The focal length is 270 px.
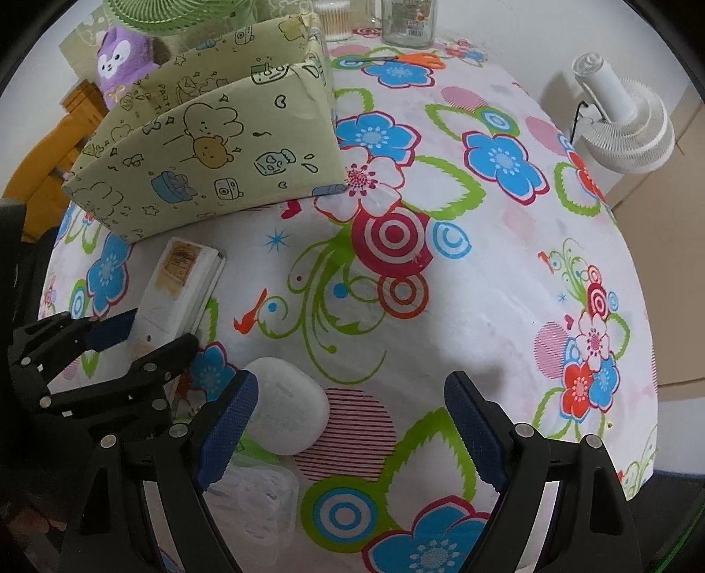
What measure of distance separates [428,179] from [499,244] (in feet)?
0.225

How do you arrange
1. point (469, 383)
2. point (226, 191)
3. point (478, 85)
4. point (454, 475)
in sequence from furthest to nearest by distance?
point (478, 85) → point (226, 191) → point (454, 475) → point (469, 383)

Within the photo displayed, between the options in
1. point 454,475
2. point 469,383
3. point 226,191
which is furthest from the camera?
point 226,191

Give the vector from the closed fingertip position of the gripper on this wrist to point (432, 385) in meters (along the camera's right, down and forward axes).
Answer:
(0.044, 0.009, 0.010)

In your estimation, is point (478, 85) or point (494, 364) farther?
point (478, 85)

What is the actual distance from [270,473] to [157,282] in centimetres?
13.9

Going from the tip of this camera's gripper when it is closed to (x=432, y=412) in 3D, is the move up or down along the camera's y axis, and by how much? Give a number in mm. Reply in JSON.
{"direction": "down", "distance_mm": 24}

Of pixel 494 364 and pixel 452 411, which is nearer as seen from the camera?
pixel 452 411

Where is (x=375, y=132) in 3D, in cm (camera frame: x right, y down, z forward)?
(2.1, -14.3, 19.6)

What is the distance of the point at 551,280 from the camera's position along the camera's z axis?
0.489 ft

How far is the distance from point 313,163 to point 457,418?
14.9cm

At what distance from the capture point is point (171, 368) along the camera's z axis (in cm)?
12.4

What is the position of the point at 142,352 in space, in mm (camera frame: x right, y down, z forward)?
(-135, 33, 136)

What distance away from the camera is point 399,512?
0.119 m

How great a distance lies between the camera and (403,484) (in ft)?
0.407

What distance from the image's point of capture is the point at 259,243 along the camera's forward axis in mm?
172

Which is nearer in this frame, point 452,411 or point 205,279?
point 452,411

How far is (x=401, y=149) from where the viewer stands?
187 mm

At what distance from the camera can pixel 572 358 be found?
0.133 metres

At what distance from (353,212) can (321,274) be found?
4.8cm

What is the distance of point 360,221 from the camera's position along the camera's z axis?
17.1 cm

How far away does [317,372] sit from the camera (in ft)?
0.479

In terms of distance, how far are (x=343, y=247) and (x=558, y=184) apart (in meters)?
0.203

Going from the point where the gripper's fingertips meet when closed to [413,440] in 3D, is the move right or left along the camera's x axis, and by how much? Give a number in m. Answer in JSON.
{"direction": "right", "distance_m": 0.033}

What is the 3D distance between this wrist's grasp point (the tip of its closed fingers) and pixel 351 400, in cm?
2.1

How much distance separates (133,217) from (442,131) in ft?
0.859

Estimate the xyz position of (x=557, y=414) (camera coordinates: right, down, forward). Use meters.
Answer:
(0.132, 0.072, 0.125)
